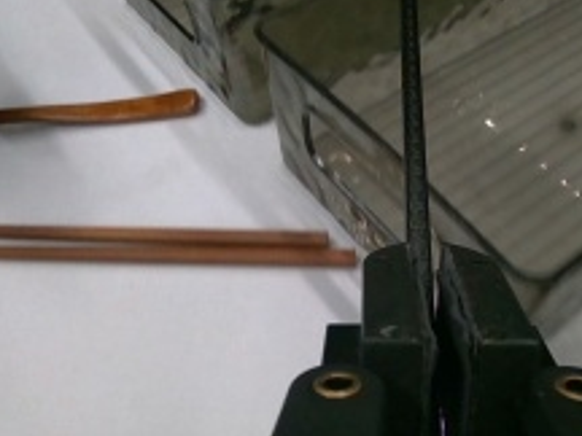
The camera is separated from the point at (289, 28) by 0.25m.
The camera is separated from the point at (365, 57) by 0.29m.
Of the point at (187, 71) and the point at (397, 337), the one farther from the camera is the point at (187, 71).
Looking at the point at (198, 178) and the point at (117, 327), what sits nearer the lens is the point at (117, 327).
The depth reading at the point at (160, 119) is 0.32m.
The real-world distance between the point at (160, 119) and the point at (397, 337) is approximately 0.27m.
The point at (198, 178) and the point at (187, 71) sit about 0.08m from each other.
